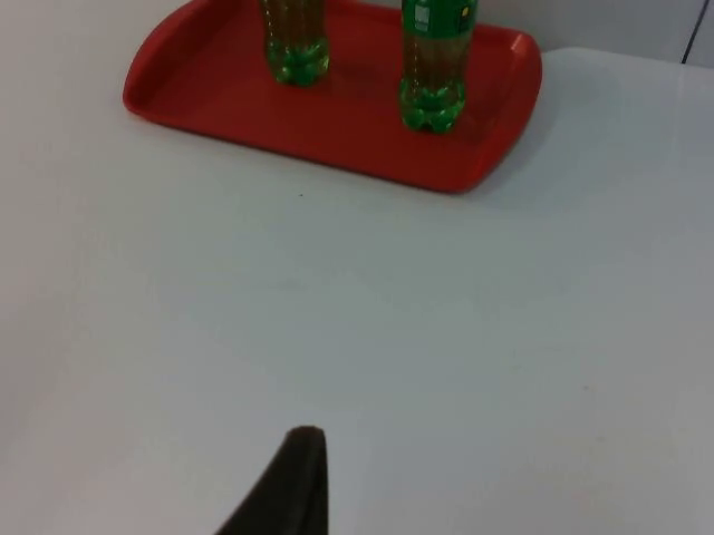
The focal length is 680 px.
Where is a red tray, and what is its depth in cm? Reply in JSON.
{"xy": [199, 78], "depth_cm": 69.1}
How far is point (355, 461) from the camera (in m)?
0.421
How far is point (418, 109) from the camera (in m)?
0.613
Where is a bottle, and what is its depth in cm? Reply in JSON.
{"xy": [437, 25], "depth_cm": 54.4}
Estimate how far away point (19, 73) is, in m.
0.713
